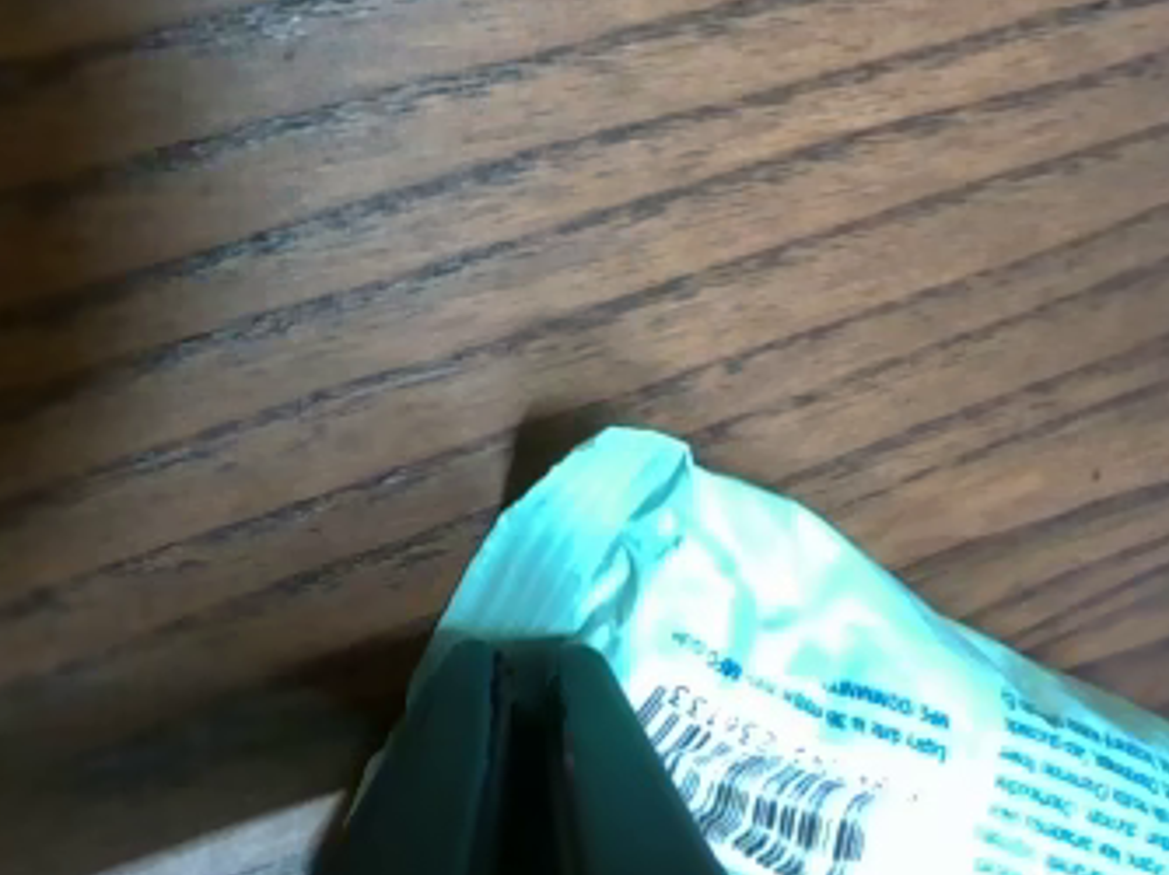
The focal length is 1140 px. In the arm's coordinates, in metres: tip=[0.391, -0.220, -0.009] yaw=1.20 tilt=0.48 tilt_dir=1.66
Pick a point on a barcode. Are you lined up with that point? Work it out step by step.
Barcode: pixel (778, 810)
Going straight down, the gripper lands at: (494, 682)
Error right in the picture ≈ 0.020 m
Error up in the picture ≈ -0.009 m
Picture right, in the arm's axes = (cos(yaw), sin(yaw)) = (cos(1.20), sin(1.20)) = (0.362, 0.932)
Picture up, in the arm's axes = (-sin(yaw), cos(yaw)) = (-0.932, 0.362)
Move = error right × picture right + error up × picture up = 0.020 × (0.362, 0.932) + (-0.009) × (-0.932, 0.362) = (0.016, 0.015) m
Goal = tip + move = (0.391, -0.220) + (0.016, 0.015) = (0.407, -0.205) m
Length of the move = √(0.016² + 0.015²) = 0.022 m
Lined up (within 0.02 m)? 0.022 ≥ 0.02, so no
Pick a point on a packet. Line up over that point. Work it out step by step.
Packet: pixel (918, 782)
Going straight down, the gripper lands at: (494, 682)
Error right in the picture ≈ 0.032 m
Error up in the picture ≈ -0.008 m
Picture right, in the arm's axes = (cos(yaw), sin(yaw)) = (cos(1.20), sin(1.20)) = (0.362, 0.932)
Picture up, in the arm's axes = (-sin(yaw), cos(yaw)) = (-0.932, 0.362)
Move = error right × picture right + error up × picture up = 0.032 × (0.362, 0.932) + (-0.008) × (-0.932, 0.362) = (0.019, 0.027) m
Goal = tip + move = (0.391, -0.220) + (0.019, 0.027) = (0.410, -0.193) m
Length of the move = √(0.019² + 0.027²) = 0.033 m
Lined up already (within 0.02 m)? 0.033 ≥ 0.02, so no
